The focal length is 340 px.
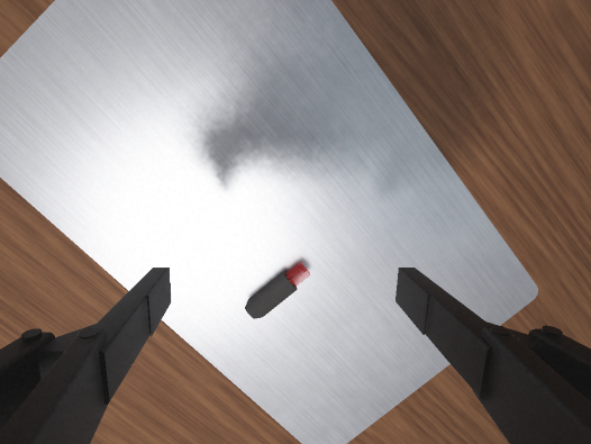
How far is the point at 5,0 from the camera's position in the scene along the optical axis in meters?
0.199

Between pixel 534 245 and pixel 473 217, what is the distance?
0.201ft

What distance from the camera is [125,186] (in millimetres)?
235

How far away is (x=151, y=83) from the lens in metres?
0.222

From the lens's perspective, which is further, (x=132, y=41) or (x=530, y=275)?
(x=530, y=275)

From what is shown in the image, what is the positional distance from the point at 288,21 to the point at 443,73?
11.5 cm

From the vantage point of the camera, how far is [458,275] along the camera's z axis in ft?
0.949

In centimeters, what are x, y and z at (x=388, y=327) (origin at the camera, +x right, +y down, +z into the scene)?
(7.7, 8.9, 29.2)

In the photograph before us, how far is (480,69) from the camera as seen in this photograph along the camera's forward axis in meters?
0.251

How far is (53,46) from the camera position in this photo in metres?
0.209

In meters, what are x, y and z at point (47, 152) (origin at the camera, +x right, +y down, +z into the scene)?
(-0.169, -0.048, 0.223)

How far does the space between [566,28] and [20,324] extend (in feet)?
1.492

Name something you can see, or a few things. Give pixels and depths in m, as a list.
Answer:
- plug [275,291]: 0.256 m

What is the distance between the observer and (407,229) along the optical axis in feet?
0.895

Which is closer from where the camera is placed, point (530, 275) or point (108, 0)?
point (108, 0)

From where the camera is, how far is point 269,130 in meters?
0.240

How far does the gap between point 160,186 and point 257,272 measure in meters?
0.097
